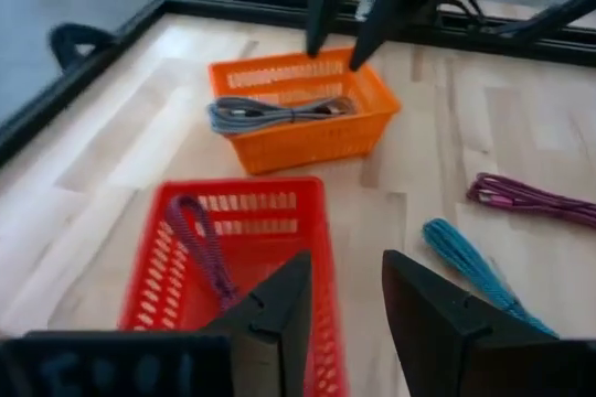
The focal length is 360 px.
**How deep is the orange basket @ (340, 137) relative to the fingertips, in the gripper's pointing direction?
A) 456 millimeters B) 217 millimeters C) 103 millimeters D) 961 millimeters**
B

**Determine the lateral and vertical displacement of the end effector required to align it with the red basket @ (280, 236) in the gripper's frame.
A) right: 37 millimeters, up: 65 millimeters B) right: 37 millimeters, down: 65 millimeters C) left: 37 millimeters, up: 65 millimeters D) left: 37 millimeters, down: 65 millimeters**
D

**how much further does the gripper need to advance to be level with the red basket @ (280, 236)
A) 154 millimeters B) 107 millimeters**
A

